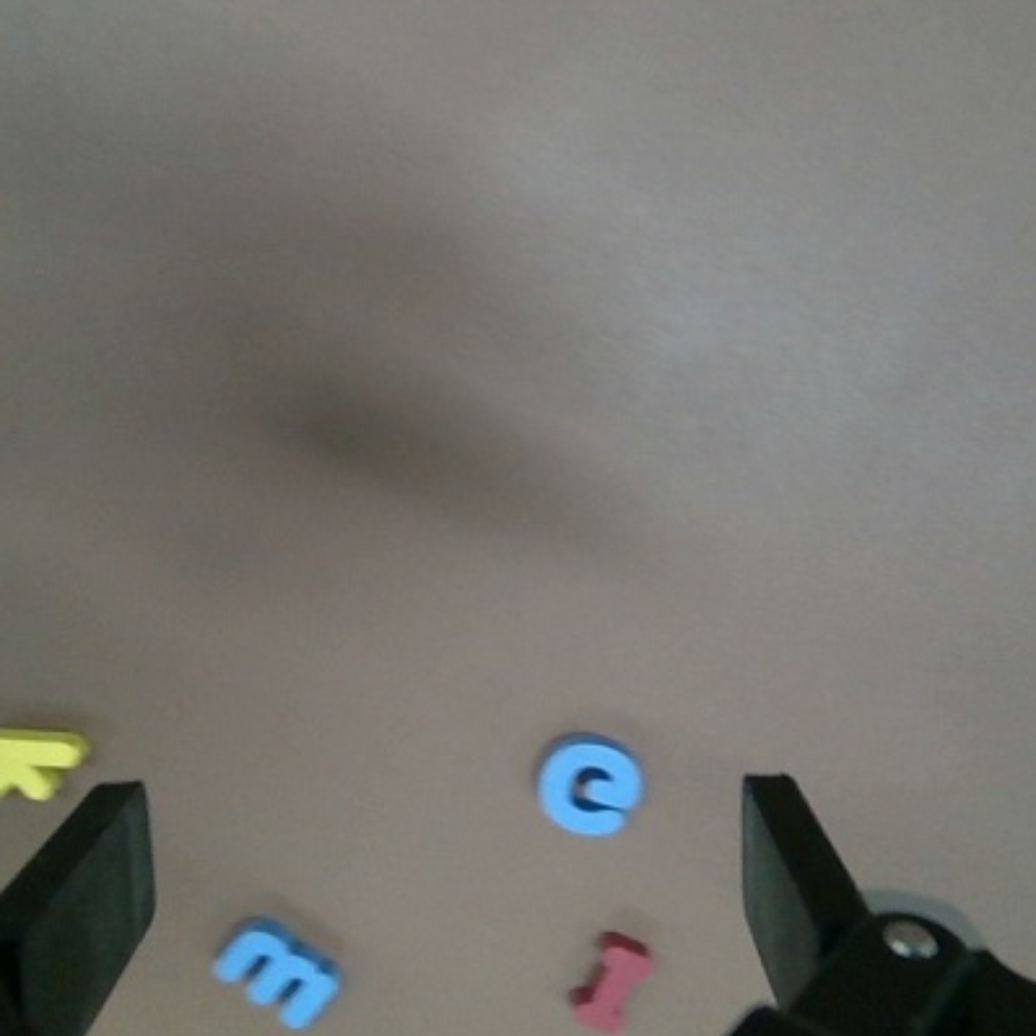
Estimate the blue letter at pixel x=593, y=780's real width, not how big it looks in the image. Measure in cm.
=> 3.1
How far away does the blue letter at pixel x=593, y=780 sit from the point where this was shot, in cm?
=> 32.2
